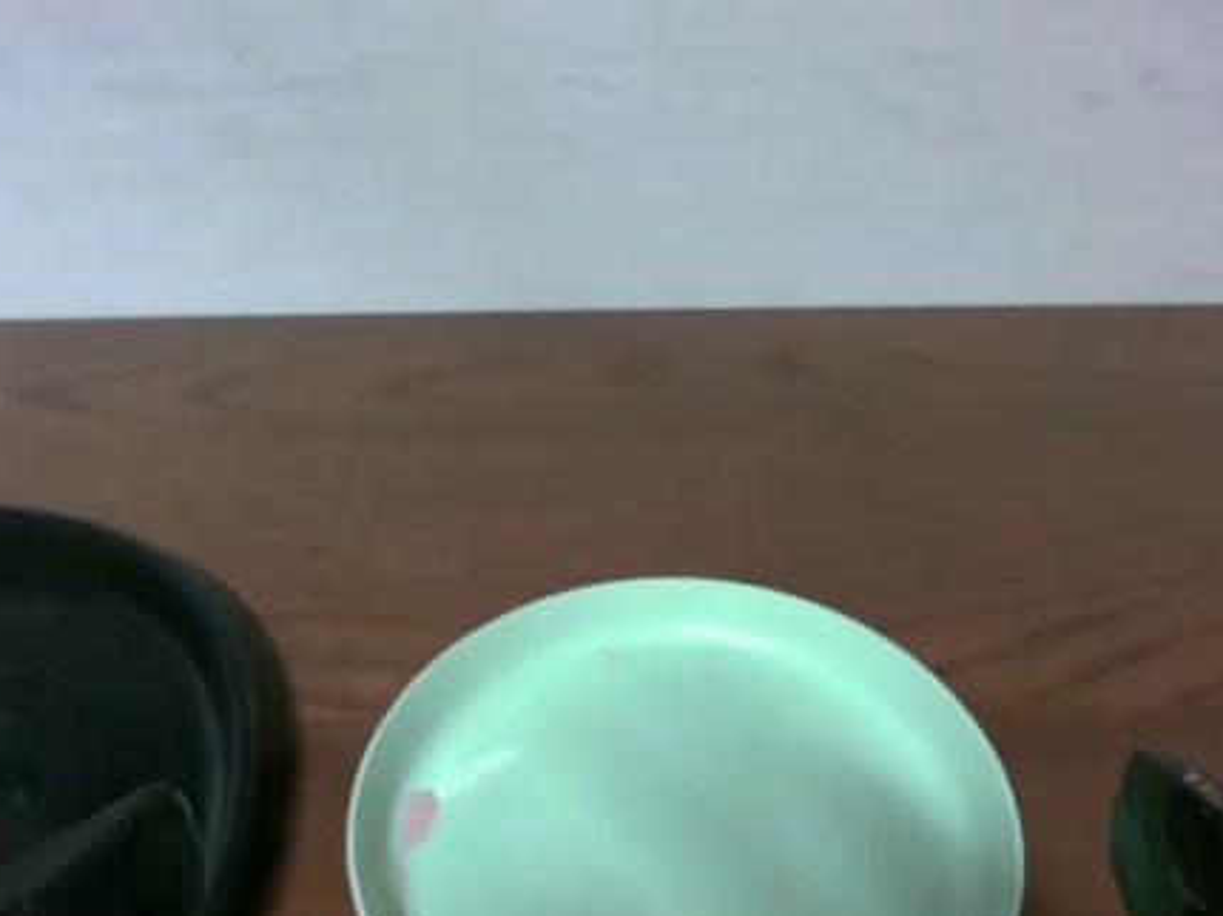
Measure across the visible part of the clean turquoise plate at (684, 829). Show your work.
Real size ≈ 19.1 cm
Edges: (354, 802), (1013, 802)
Apparent size = 1013 - 354 = 659 px
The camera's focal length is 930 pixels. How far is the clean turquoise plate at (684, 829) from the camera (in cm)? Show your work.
Depth = focal length * real size / apparent size = 930 * 19.1 / 659 = 27.0 cm
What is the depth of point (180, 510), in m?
0.431
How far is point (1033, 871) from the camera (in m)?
0.277
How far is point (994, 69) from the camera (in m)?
0.536
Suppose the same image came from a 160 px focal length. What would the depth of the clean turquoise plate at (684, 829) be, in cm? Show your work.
Depth = focal length * real size / apparent size = 160 * 19.1 / 659 = 4.6 cm
